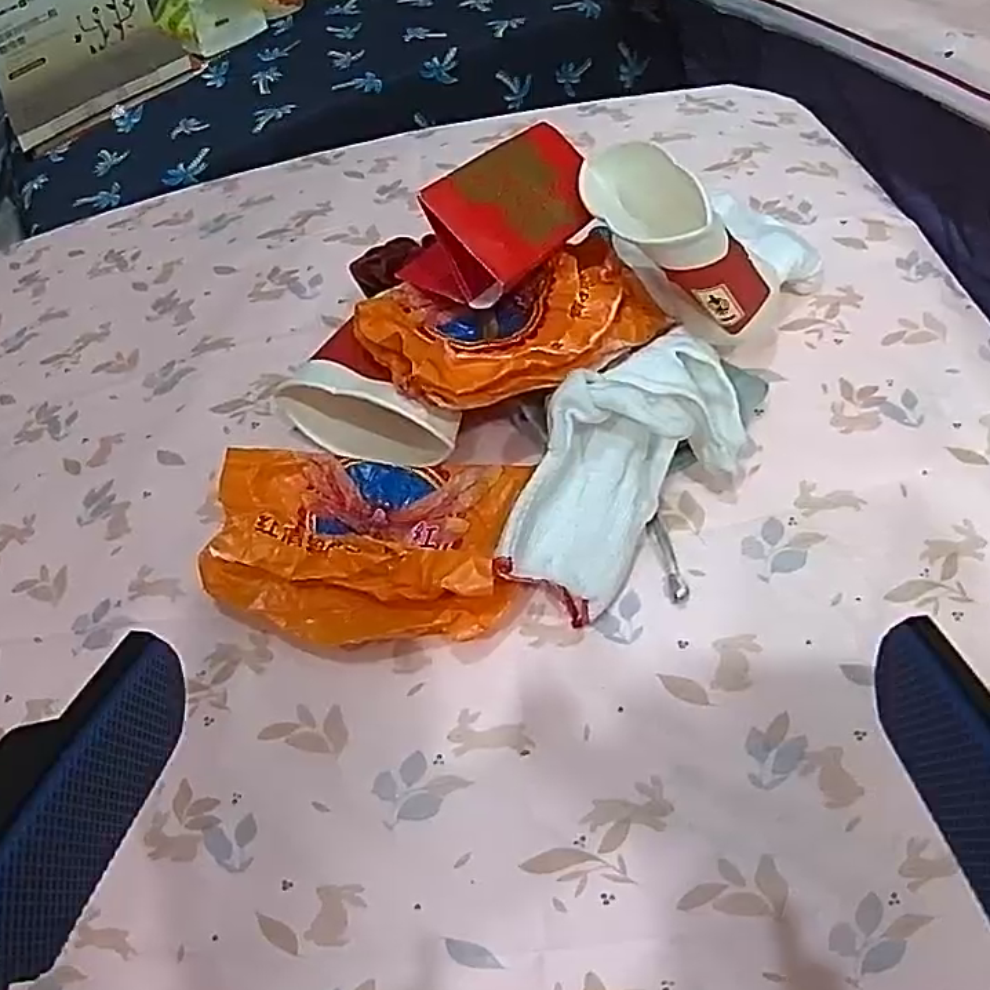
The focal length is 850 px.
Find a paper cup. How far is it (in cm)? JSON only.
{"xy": [339, 397], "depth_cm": 37.0}
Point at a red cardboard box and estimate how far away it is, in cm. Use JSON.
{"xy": [508, 204], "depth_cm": 35.9}
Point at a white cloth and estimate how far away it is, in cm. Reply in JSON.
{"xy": [577, 521], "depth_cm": 30.5}
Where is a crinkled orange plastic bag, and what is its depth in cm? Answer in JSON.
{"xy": [339, 553], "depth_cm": 32.9}
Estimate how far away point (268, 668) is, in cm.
31.1
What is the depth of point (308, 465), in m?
0.370
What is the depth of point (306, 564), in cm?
32.3
